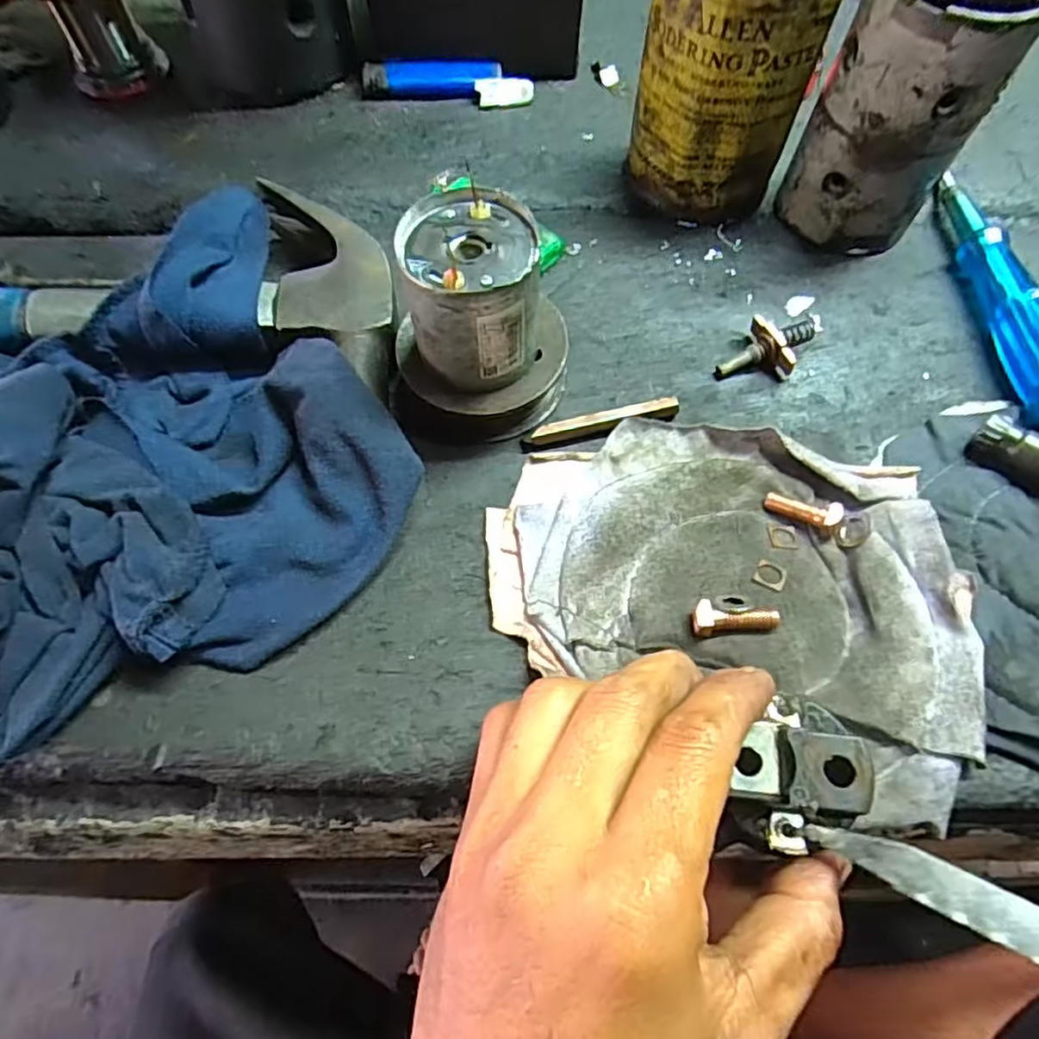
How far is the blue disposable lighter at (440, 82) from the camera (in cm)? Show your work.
Endpoints: (362, 79), (501, 76)
Real span ≈ 8.1 cm
Span in pixels = √((501 - 362)² + (79 - 76)²) = 139 px
Focal length ≈ 650 px
Distance from the camera = focal length · real span / span in pixels = 650 · 8.1 / 139 = 37.9 cm
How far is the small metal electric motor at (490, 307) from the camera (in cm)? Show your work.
Endpoints: (470, 177), (469, 443)
Real span ≈ 10.4 cm
Span in pixels = √((470 - 469)² + (443 - 177)²) = 266 px
Distance from the camera = focal length · real span / span in pixels = 650 · 10.4 / 266 = 25.4 cm
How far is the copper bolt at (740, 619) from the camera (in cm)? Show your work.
Endpoints: (690, 618), (780, 618)
Real span ≈ 3.1 cm
Span in pixels = 780 - 690 = 90 px
Distance from the camera = focal length · real span / span in pixels = 650 · 3.1 / 90 = 22.4 cm
